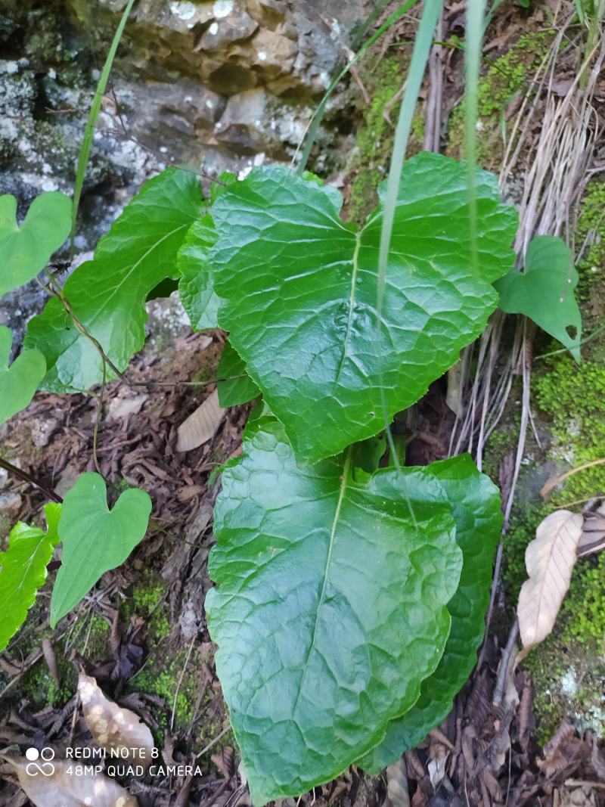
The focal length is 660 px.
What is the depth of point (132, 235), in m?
0.425
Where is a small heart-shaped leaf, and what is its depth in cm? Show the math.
Position in the image: (95, 538)
Edges: (51, 626), (131, 489)
Size in pixels = √((131 − 51)² + (626 − 489)²) = 159 px
Real size ≈ 8.1 cm
Distance from the camera = focal length × real size / size in pixels = 660 × 8.1 / 159 = 33.6 cm
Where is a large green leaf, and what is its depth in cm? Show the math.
Position in the image: (462, 606)
Edges: (375, 774), (486, 476)
Size in pixels = √((486 − 375)² + (774 − 476)²) = 318 px
Real size ≈ 15.2 cm
Distance from the camera = focal length × real size / size in pixels = 660 × 15.2 / 318 = 31.5 cm
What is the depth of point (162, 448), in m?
0.469
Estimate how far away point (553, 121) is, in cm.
39.0
